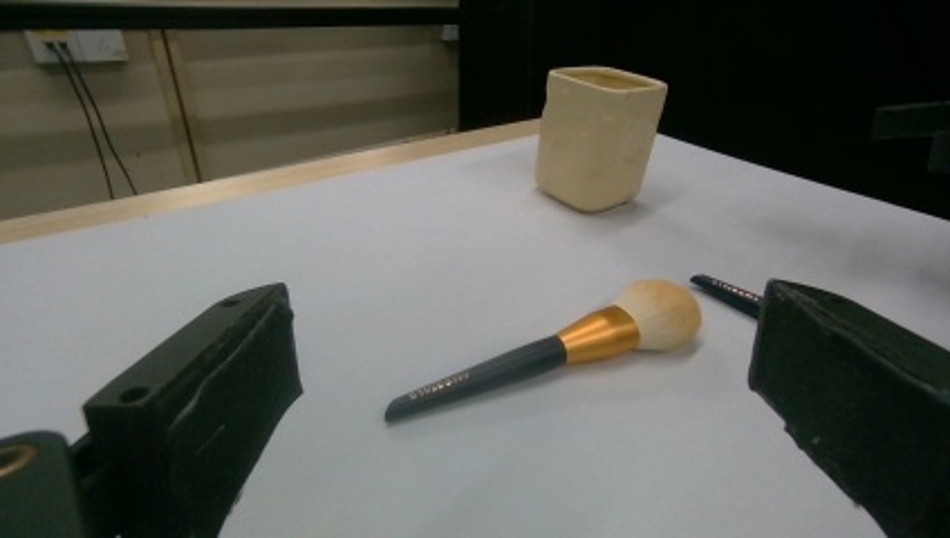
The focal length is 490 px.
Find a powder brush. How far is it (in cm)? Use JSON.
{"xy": [648, 321], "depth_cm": 27.1}
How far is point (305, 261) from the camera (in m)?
0.34
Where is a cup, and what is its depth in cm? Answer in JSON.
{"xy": [606, 101], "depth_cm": 37.7}
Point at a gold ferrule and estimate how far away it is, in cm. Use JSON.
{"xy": [601, 335], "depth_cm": 26.5}
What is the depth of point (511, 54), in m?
1.41
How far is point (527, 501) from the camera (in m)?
0.20
